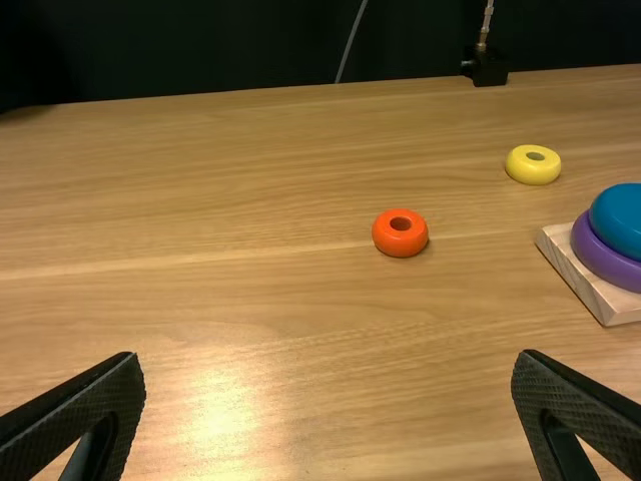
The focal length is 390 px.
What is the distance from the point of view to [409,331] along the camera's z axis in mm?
252

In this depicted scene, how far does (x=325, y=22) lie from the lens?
1.830ft

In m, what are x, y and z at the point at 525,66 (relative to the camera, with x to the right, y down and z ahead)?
(0.326, -0.279, 0.629)

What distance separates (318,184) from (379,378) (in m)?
0.21

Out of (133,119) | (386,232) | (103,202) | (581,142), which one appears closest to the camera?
(386,232)

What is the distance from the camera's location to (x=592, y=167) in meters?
0.39

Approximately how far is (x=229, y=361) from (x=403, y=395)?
10.5 cm

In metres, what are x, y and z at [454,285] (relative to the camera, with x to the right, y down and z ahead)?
(0.093, 0.033, 0.280)

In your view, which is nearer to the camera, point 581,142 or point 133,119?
point 581,142

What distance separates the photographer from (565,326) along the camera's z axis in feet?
0.82

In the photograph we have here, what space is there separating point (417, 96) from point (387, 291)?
13.82 inches

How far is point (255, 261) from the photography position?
1.004ft

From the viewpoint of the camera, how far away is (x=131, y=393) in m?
0.08

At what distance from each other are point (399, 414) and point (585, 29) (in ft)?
2.26

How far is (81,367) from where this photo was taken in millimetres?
241

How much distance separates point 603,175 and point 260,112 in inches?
15.44

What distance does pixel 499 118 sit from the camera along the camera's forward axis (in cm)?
47.4

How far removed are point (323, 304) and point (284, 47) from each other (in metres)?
0.44

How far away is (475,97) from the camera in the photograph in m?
0.52

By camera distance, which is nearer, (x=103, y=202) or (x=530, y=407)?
(x=530, y=407)

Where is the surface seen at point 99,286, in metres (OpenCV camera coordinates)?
(-0.169, 0.036, 0.293)

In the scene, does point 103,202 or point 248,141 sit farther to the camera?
point 248,141

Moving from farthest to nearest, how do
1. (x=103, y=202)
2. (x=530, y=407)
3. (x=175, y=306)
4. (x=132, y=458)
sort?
1. (x=103, y=202)
2. (x=175, y=306)
3. (x=132, y=458)
4. (x=530, y=407)
